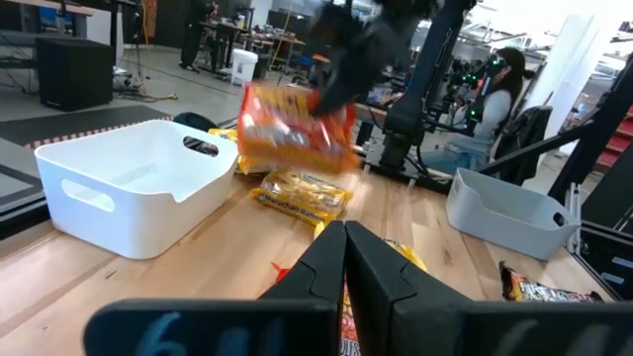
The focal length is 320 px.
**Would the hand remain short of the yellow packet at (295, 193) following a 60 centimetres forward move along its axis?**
no

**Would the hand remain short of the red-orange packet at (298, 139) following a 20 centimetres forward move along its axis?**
yes

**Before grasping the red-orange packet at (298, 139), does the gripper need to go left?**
yes

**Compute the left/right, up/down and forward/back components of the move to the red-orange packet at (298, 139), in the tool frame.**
34 millimetres left, 25 millimetres down and 261 millimetres forward

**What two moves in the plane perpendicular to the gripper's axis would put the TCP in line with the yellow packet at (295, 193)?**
48 millimetres left and 133 millimetres down

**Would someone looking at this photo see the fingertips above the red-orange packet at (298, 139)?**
no

